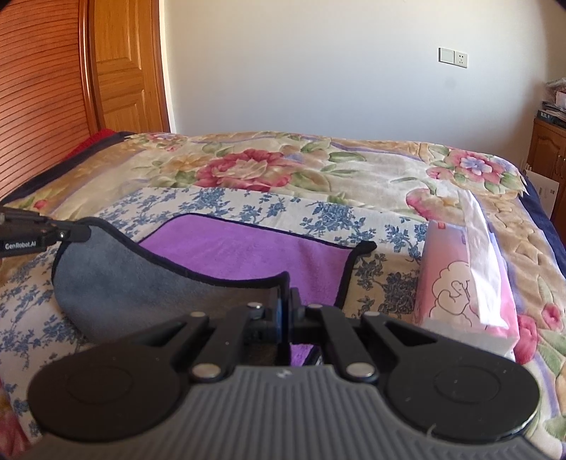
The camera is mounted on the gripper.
The point at column 150, row 297 sits 0.186 meters from the camera.
The distance separating the point at column 434, row 130 and the point at column 150, row 297 is roughly 1.506 meters.
In this image, the depth of the point at column 278, row 145 is roughly 0.733 meters.
From the viewpoint of this photo, the point at column 434, row 130 is 1.198 meters away.
The distance between the lens and the point at column 122, row 273 is 0.193 meters.
Of the point at column 447, row 285 and the point at column 258, row 214, the shallower in depth is the point at column 447, row 285.
From where the picture was taken, the point at column 304, row 15 is about 1.086 meters away.
